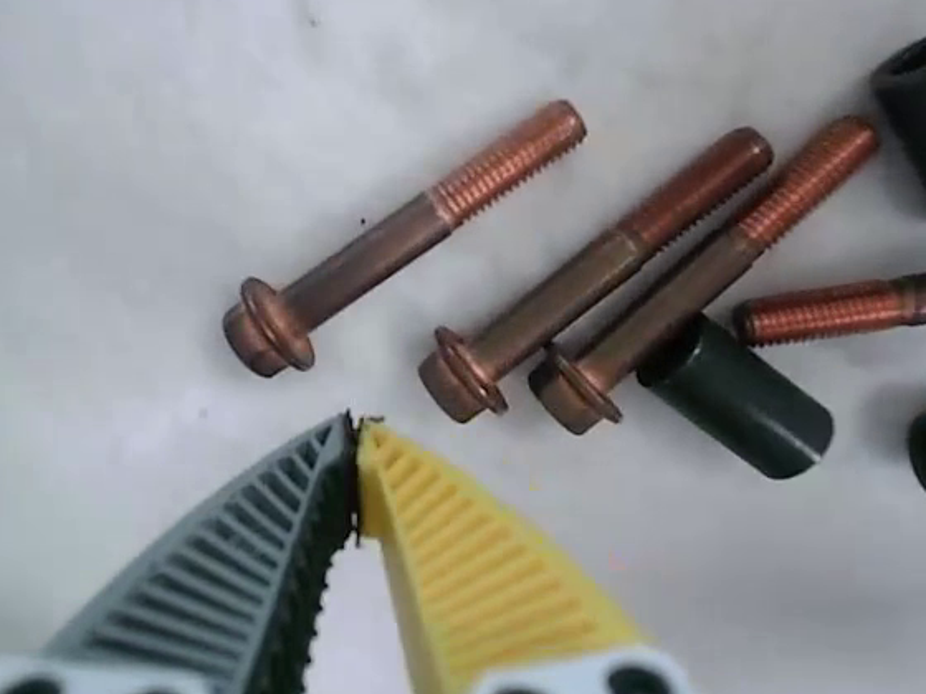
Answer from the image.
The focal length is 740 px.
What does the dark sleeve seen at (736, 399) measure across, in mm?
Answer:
18 mm
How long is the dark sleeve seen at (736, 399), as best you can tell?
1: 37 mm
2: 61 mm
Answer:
1: 37 mm
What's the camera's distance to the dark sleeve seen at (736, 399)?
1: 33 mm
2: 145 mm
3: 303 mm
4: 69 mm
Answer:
2: 145 mm
